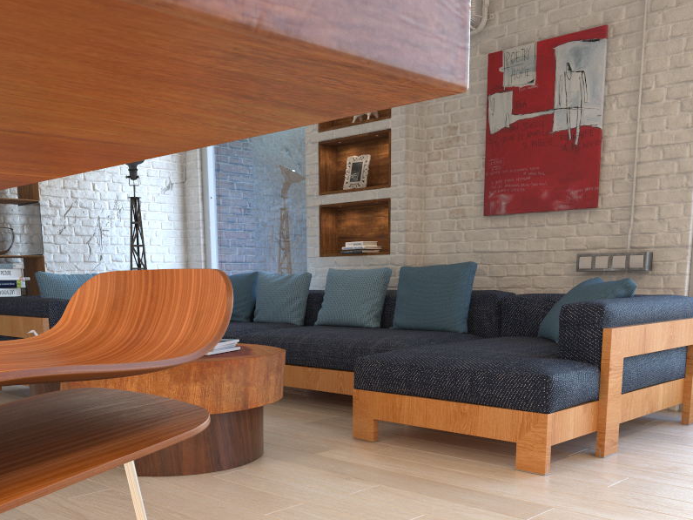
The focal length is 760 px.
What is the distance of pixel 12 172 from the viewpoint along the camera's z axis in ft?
2.16

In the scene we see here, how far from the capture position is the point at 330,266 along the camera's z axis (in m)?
5.71

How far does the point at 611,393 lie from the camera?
3.11 meters

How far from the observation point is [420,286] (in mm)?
4597

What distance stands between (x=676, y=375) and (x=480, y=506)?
1736 mm

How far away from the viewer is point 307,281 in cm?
544

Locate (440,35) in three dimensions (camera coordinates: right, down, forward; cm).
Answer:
(4, -10, 39)

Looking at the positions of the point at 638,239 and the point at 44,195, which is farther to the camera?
the point at 44,195

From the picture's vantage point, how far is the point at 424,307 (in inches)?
178

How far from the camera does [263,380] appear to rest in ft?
9.80

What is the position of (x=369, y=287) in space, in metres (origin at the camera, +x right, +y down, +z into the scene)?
(0.15, 0.18, 4.90)

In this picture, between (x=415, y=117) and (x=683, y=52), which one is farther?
(x=415, y=117)

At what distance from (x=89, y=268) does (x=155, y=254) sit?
67 centimetres

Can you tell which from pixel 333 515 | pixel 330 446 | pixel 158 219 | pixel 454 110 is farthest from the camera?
pixel 158 219

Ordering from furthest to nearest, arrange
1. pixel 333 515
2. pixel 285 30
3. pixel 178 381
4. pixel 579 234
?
1. pixel 579 234
2. pixel 178 381
3. pixel 333 515
4. pixel 285 30

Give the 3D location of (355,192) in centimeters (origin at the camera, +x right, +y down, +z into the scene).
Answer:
(6, -46, 554)

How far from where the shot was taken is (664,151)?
14.0 feet

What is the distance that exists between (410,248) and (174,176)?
286cm

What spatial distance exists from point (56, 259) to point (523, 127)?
3820 mm

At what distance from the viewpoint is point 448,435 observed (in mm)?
3540

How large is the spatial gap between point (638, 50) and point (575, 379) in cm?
222

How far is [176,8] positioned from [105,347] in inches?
29.6

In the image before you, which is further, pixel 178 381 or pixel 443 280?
pixel 443 280
